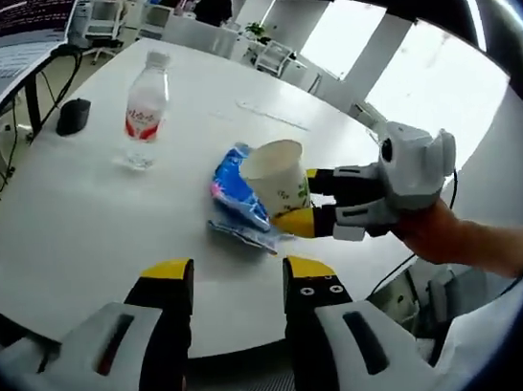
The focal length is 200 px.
Sweeping your eyes right to left across the picture, which one do you see second, the black mouse or the paper cup?
(A) the black mouse
(B) the paper cup
Answer:
(A)
Cropping away the lower part of the picture bit by bit, which of the black mouse or the paper cup is the last to remain?
(A) the black mouse
(B) the paper cup
Answer:
(A)
From the camera's view, the paper cup is not on which side of the black mouse: left or right?
(A) right
(B) left
Answer:
(B)
